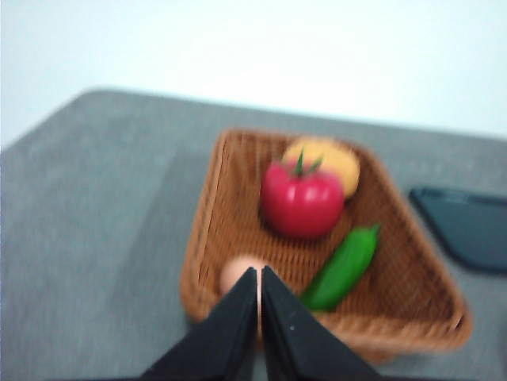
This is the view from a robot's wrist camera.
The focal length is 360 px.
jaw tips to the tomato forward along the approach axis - 20.0 centimetres
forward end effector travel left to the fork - can't see any fork
